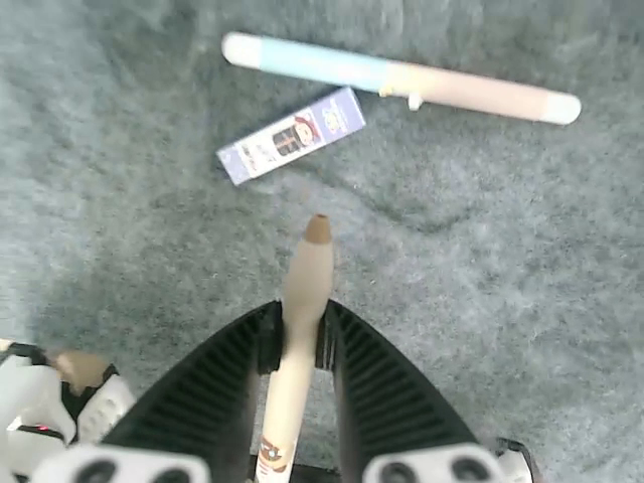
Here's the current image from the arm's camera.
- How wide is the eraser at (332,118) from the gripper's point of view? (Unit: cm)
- 1.8 cm
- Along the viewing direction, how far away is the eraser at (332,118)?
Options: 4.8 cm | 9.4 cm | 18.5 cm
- 18.5 cm
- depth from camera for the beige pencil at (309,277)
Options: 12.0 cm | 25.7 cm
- 12.0 cm
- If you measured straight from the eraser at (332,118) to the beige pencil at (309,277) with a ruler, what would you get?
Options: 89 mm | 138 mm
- 89 mm
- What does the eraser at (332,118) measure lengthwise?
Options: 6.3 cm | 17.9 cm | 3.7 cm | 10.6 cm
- 6.3 cm
